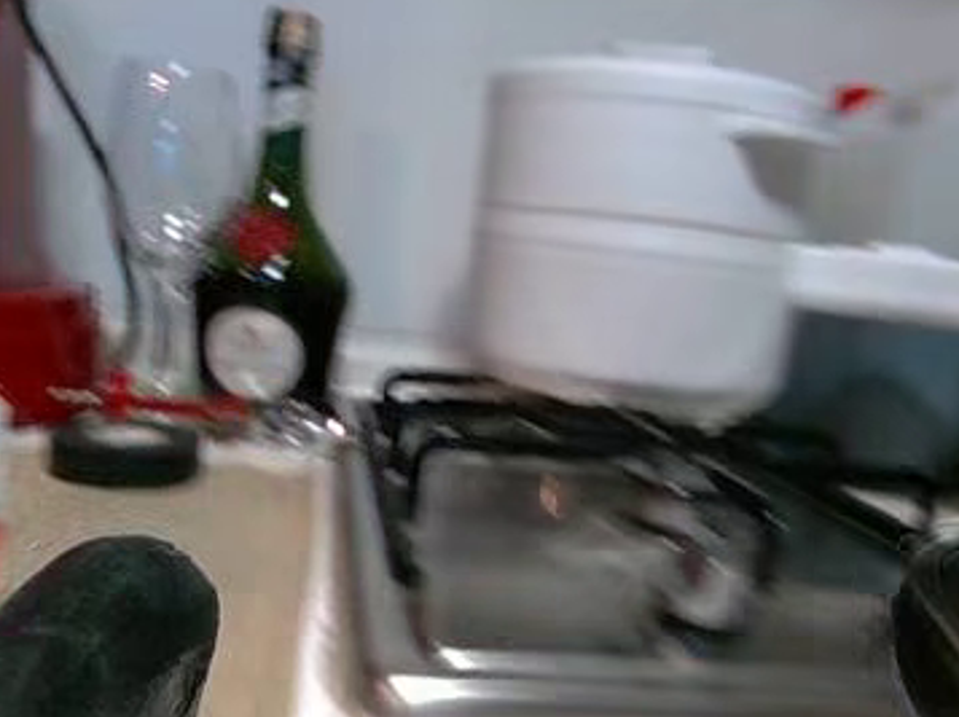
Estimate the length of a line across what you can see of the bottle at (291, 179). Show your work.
Actual span ≈ 22.2 cm
Opposite edges: (252, 400), (319, 27)
Span in pixels = √((319 − 252)² + (400 − 27)²) = 379 px
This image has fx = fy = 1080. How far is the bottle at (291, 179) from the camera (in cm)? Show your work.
Distance from the camera = focal length × actual span ÷ span in pixels = 1080 × 22.2 ÷ 379 = 63.3 cm
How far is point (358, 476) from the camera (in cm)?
50.1
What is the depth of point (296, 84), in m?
0.63
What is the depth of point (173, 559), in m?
0.10
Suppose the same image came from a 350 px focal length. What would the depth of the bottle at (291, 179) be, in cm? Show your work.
Distance from the camera = focal length × actual span ÷ span in pixels = 350 × 22.2 ÷ 379 = 20.5 cm
